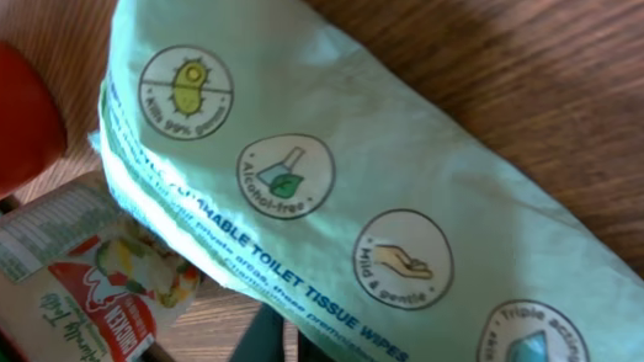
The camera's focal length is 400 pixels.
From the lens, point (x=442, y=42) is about 2.7 inches away.
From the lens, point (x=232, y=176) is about 2.3 inches away.
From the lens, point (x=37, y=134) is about 5.5 inches away.
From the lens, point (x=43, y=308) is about 4.0 inches away.
